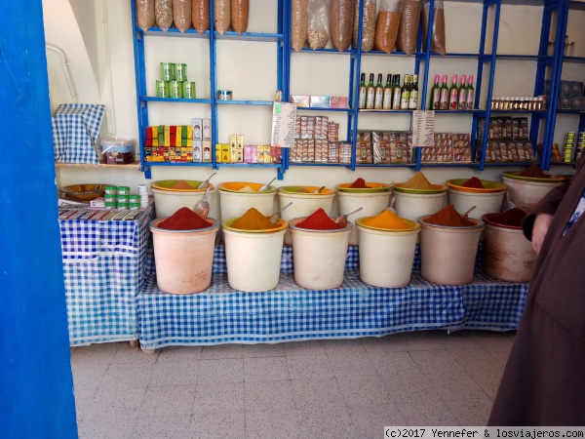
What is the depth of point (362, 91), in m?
4.008
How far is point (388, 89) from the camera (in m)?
4.051
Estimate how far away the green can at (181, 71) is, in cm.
377.1
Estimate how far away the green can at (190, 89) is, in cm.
376.8
